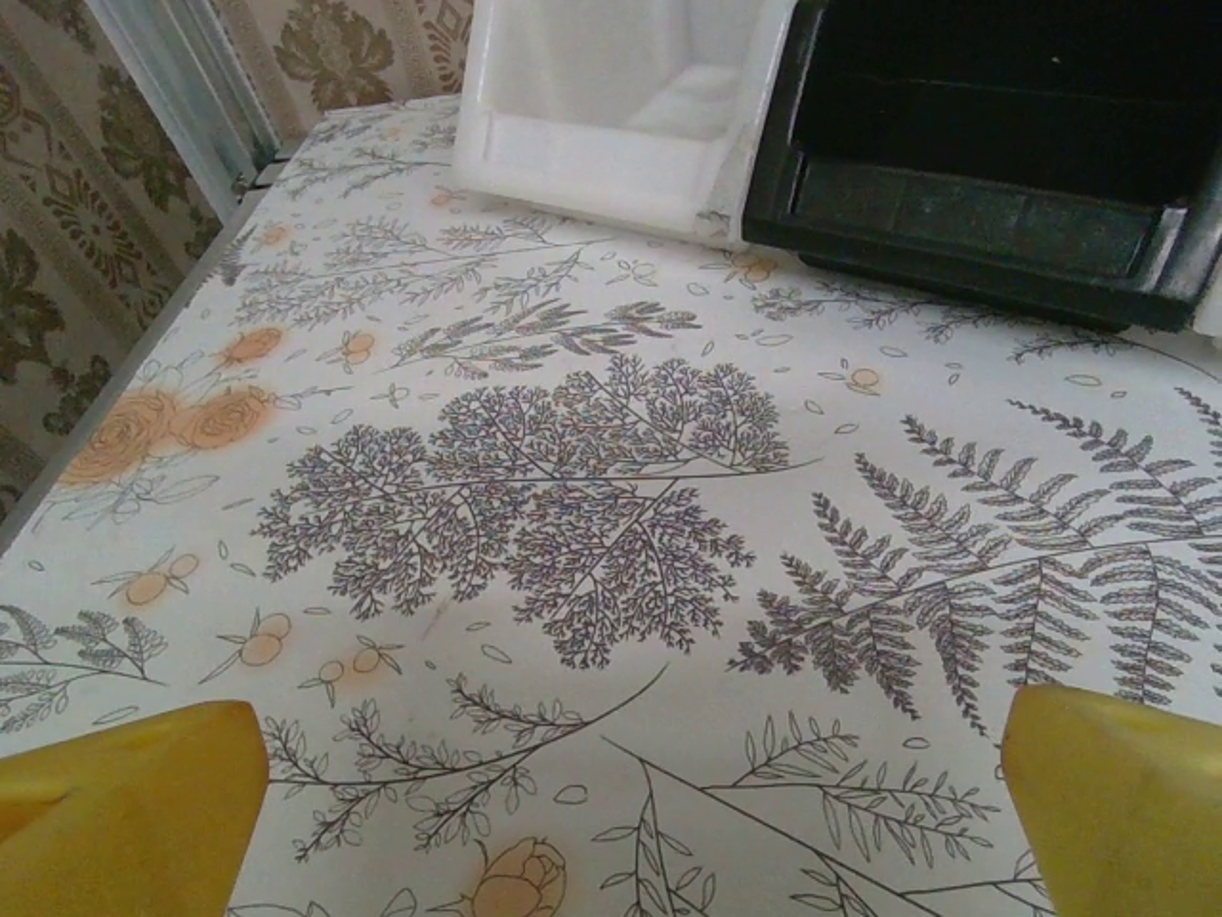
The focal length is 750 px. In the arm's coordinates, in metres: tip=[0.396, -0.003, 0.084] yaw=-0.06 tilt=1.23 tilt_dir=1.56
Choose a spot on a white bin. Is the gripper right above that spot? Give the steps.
White bin: pixel (608, 109)
Spot straight below the gripper: (681, 882)
Offset right in the picture ≈ -0.012 m
Offset up in the picture ≈ 0.315 m
Picture right, in the arm's axes = (cos(yaw), sin(yaw)) = (cos(-0.06), sin(-0.06)) = (0.998, -0.060)
Picture up, in the arm's axes = (-sin(yaw), cos(yaw)) = (0.060, 0.998)
Move = offset right * picture right + offset up * picture up = -0.012 * (0.998, -0.060) + 0.315 * (0.060, 0.998) = (0.007, 0.315) m
Target = tip + move = (0.396, -0.003) + (0.007, 0.315) = (0.403, 0.312) m
Length of the move = sqrt(0.007^2 + 0.315^2) = 0.315 m
Lined up (within 0.02 m)? 0.315 >= 0.02, so no
